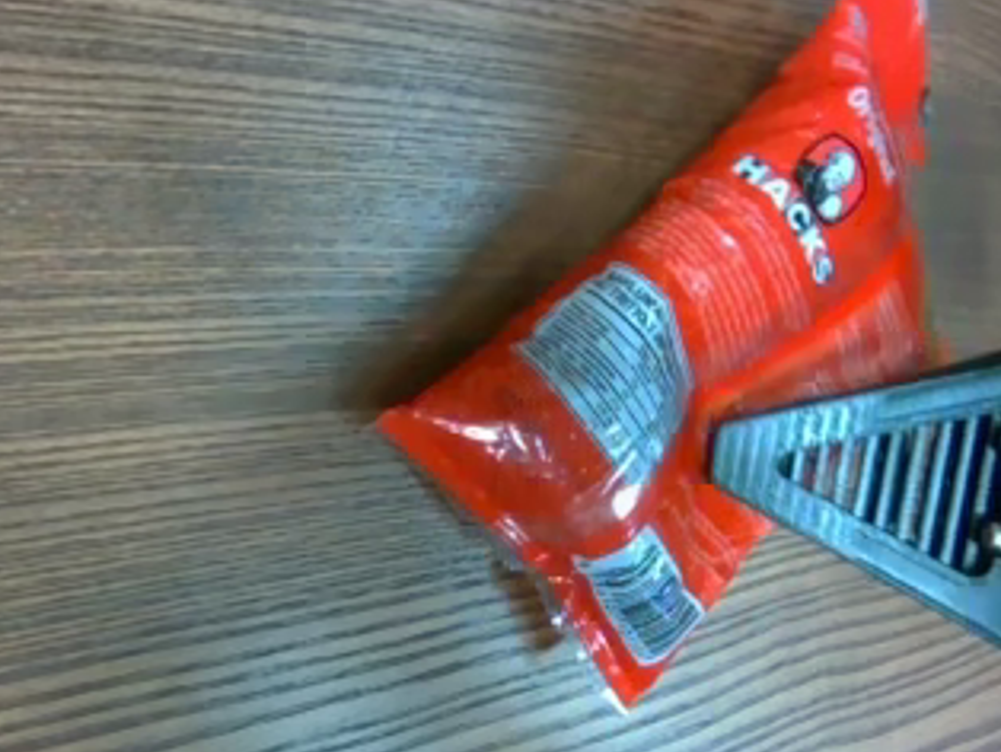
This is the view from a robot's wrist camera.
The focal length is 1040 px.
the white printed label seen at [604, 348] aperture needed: 4 cm.
